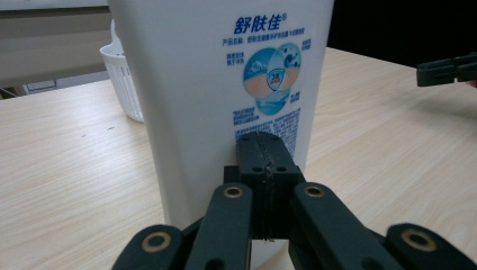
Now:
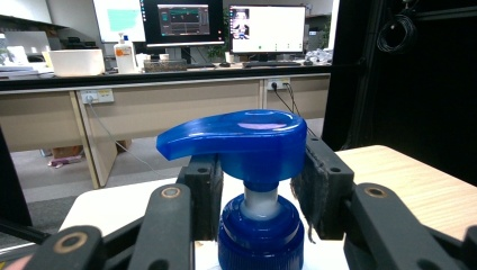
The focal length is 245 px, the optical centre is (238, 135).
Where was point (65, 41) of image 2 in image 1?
out of view
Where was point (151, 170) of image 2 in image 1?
hidden
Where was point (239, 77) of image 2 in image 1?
out of view
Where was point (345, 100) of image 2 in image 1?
hidden
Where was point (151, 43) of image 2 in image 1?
out of view
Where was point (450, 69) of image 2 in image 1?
out of view
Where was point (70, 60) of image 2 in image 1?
out of view
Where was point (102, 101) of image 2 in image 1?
out of view
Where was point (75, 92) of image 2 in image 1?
out of view
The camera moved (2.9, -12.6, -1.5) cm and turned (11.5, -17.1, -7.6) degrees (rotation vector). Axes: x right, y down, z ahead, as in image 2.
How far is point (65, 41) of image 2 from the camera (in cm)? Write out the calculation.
In image 1: out of view, so can't triangulate
Estimated depth ~ 557.4 cm
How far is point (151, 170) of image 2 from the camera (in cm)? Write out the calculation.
In image 1: hidden, so can't triangulate
Estimated depth ~ 189.5 cm
